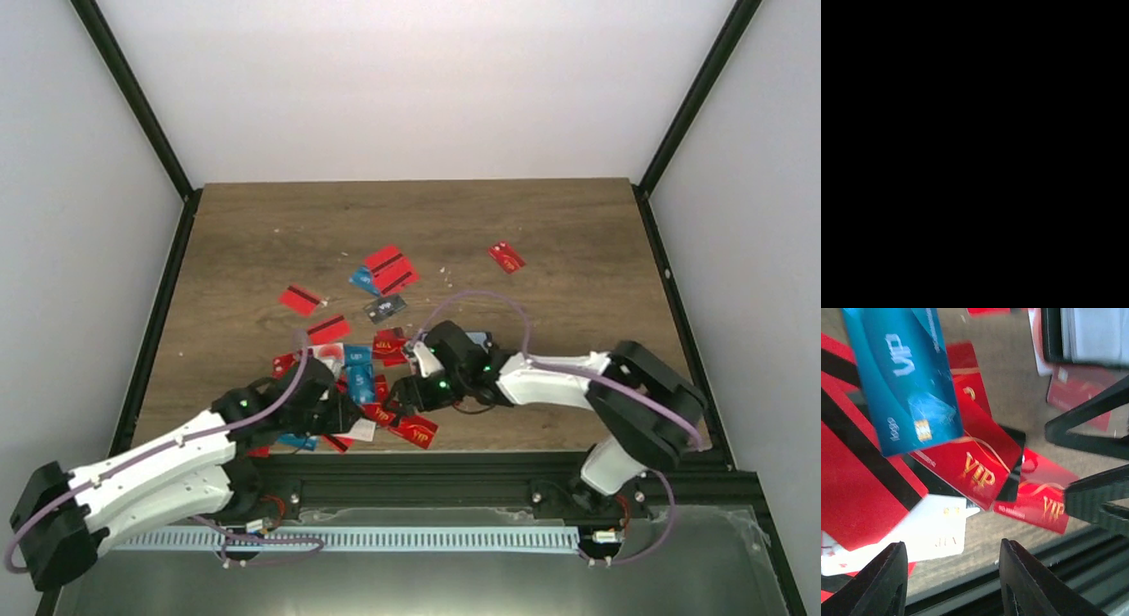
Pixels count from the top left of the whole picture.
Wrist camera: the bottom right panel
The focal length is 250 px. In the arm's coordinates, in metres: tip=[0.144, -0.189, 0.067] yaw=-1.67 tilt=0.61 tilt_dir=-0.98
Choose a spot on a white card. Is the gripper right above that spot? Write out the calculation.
White card: at (931, 540)
Where the gripper would land: (905, 518)
Gap right in the picture ≈ 0.017 m
Gap up in the picture ≈ -0.015 m
Picture right, in the arm's axes = (cos(yaw), sin(yaw)) = (cos(-1.67), sin(-1.67)) = (-0.099, -0.995)
Picture up, in the arm's axes = (-sin(yaw), cos(yaw)) = (0.995, -0.099)
Move = gap right * picture right + gap up * picture up = 0.017 * (-0.099, -0.995) + (-0.015) * (0.995, -0.099) = (-0.017, -0.015) m
Goal = tip + move = (0.144, -0.189) + (-0.017, -0.015) = (0.127, -0.204) m
Distance to move = sqrt((-0.017)^2 + (-0.015)^2) = 0.023 m
Lined up (within 0.02 m)? 0.023 >= 0.02, so no
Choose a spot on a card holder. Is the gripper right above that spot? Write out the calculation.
Card holder: at (1098, 337)
Where the gripper would land: (905, 518)
Gap right in the picture ≈ 0.161 m
Gap up in the picture ≈ 0.131 m
Picture right, in the arm's axes = (cos(yaw), sin(yaw)) = (cos(-1.67), sin(-1.67)) = (-0.099, -0.995)
Picture up, in the arm's axes = (-sin(yaw), cos(yaw)) = (0.995, -0.099)
Move = gap right * picture right + gap up * picture up = 0.161 * (-0.099, -0.995) + 0.131 * (0.995, -0.099) = (0.114, -0.173) m
Goal = tip + move = (0.144, -0.189) + (0.114, -0.173) = (0.258, -0.362) m
Distance to move = sqrt(0.114^2 + (-0.173)^2) = 0.207 m
Lined up (within 0.02 m)? 0.207 >= 0.02, so no
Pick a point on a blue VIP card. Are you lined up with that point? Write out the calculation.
Blue VIP card: at (905, 379)
Where the gripper would land: (905, 518)
Gap right in the picture ≈ 0.001 m
Gap up in the picture ≈ 0.080 m
Picture right, in the arm's axes = (cos(yaw), sin(yaw)) = (cos(-1.67), sin(-1.67)) = (-0.099, -0.995)
Picture up, in the arm's axes = (-sin(yaw), cos(yaw)) = (0.995, -0.099)
Move = gap right * picture right + gap up * picture up = 0.001 * (-0.099, -0.995) + 0.080 * (0.995, -0.099) = (0.080, -0.009) m
Goal = tip + move = (0.144, -0.189) + (0.080, -0.009) = (0.224, -0.198) m
Distance to move = sqrt(0.080^2 + (-0.009)^2) = 0.081 m
Lined up (within 0.02 m)? 0.081 >= 0.02, so no
